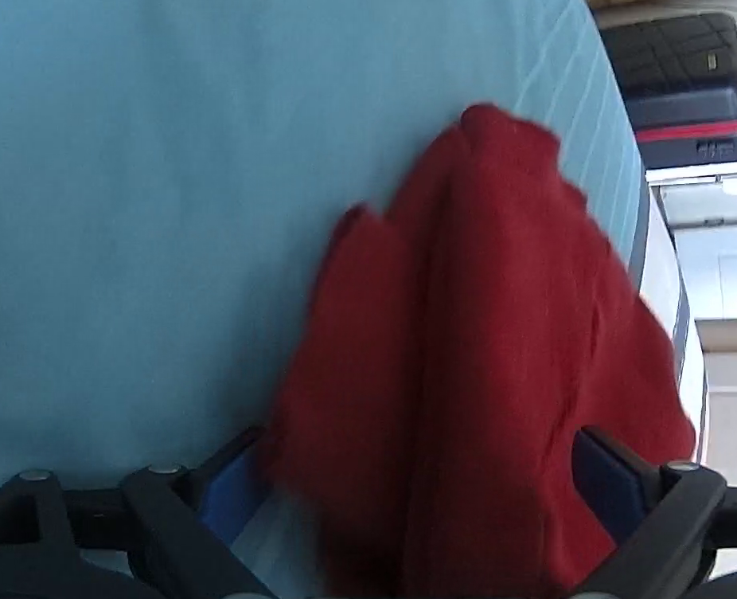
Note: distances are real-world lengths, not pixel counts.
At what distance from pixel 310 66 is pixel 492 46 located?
108 mm

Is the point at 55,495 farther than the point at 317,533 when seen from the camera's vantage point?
No

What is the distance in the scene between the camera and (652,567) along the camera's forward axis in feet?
0.21

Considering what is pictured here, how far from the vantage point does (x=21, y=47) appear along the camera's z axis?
8.9 centimetres

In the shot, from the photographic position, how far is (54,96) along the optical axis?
96 millimetres

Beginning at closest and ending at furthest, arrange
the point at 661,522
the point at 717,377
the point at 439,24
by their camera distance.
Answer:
the point at 661,522, the point at 439,24, the point at 717,377

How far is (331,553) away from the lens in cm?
15.2

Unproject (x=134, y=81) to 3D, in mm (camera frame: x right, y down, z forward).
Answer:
(-49, -44, 109)

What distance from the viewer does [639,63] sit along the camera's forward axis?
110.2cm

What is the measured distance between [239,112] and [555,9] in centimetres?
22.8

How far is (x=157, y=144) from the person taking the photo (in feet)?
0.37

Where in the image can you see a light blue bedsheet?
[52, 125]

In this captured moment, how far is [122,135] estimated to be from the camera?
0.354 feet

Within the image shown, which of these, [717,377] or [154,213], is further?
[717,377]

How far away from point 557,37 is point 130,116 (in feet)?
0.80

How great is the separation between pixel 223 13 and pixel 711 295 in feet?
9.66

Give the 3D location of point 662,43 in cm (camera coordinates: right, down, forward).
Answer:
(65.4, -58.6, 112.3)

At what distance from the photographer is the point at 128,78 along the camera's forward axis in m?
0.11

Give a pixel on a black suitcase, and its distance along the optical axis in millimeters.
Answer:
(680,85), 970 millimeters
